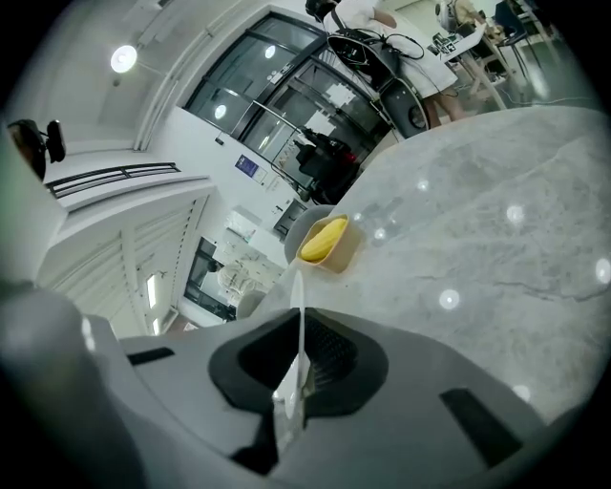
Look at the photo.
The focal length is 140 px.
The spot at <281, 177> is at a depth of 2.8 meters.
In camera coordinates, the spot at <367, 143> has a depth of 2.7 meters.
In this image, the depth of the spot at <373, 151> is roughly 2.7 meters.
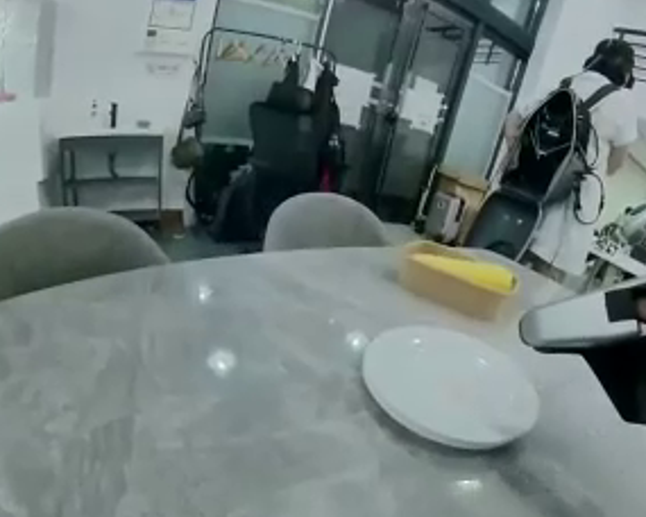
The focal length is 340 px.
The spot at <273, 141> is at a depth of 2.4 meters.
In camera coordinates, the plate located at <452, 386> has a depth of 0.3 meters.
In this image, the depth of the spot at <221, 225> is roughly 2.7 meters.
